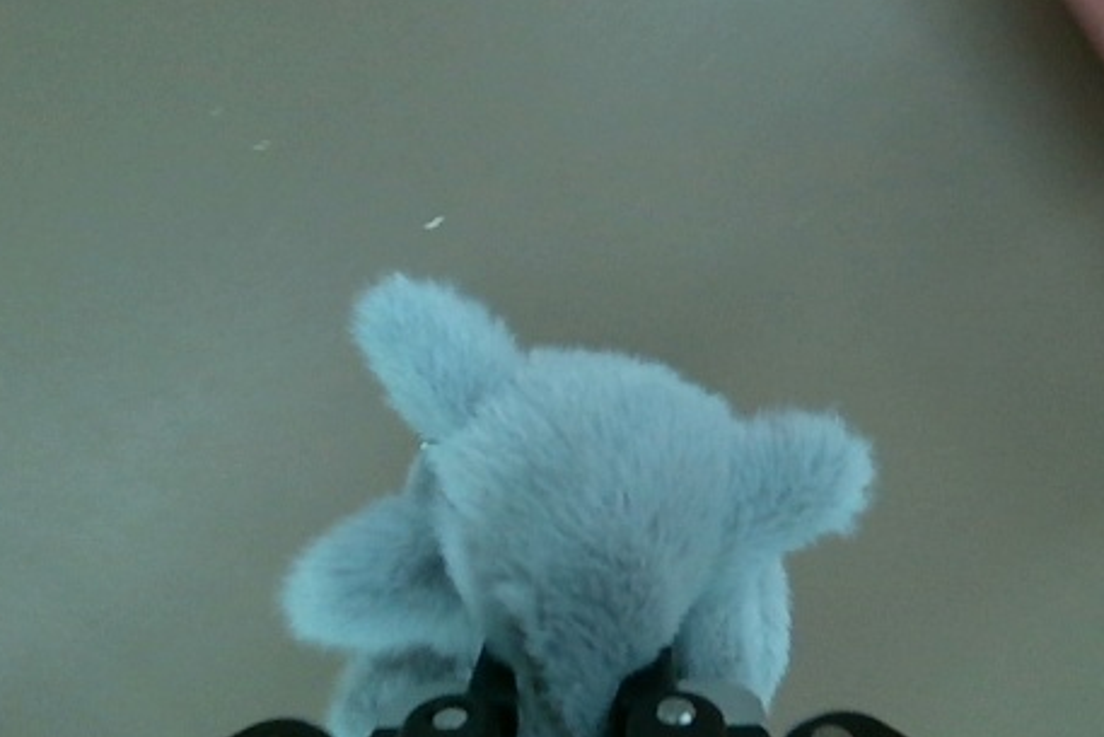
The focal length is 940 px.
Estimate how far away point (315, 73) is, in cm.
41.8
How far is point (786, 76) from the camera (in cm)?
41.7
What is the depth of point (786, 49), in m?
0.415
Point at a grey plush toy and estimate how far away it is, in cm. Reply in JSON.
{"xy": [588, 518], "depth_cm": 13.6}
